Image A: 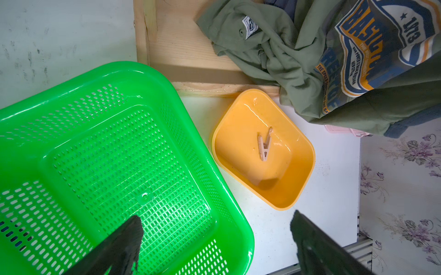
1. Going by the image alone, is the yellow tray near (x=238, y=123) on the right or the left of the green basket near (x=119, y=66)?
Right
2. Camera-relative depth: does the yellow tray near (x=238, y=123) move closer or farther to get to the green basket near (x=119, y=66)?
Closer
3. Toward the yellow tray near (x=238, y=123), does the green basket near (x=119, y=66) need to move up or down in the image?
Down
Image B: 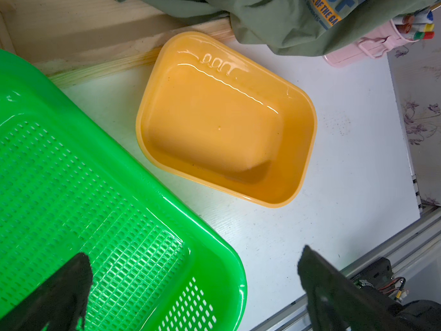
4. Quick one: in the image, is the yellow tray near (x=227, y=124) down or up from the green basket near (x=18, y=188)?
Up
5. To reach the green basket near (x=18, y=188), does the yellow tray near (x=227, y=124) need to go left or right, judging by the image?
Left
